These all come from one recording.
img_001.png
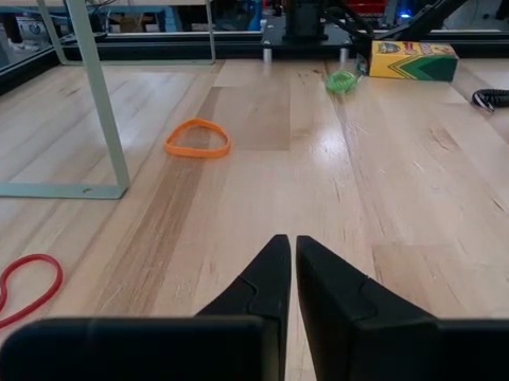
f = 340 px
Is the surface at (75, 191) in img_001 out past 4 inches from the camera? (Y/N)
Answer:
Y
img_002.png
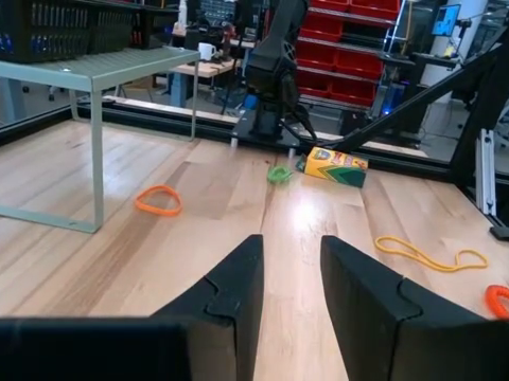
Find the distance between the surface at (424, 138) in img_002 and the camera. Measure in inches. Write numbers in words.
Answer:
One hundred thirty-seven inches
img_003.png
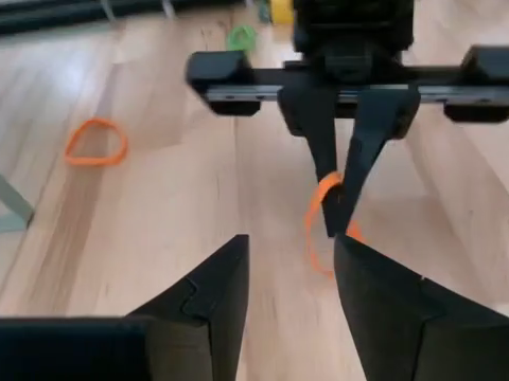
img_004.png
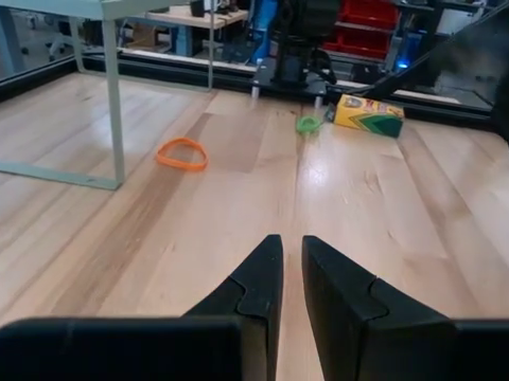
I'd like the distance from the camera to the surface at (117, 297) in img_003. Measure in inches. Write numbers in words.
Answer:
Nine inches
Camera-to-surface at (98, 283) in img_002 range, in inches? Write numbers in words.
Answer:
Eleven inches
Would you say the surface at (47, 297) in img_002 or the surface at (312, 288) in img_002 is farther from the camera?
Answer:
The surface at (312, 288) in img_002
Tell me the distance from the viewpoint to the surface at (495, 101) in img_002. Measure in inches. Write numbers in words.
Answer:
Twenty-two inches
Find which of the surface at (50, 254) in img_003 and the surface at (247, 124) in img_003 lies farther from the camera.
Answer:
The surface at (247, 124) in img_003
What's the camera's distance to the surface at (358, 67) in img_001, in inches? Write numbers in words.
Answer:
Seventeen inches
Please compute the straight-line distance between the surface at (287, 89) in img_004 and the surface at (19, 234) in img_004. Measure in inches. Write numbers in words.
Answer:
Seventeen inches
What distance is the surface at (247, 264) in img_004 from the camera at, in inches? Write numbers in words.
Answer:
Three inches
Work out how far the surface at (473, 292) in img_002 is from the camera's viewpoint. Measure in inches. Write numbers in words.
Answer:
Thirteen inches
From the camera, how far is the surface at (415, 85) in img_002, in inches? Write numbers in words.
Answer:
One hundred thirty-six inches
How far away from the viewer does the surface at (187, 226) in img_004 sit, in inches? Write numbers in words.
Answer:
Eleven inches
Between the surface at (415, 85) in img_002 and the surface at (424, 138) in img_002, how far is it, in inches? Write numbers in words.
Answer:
Twenty-two inches
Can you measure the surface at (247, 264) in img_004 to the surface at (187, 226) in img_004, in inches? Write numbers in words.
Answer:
Eight inches
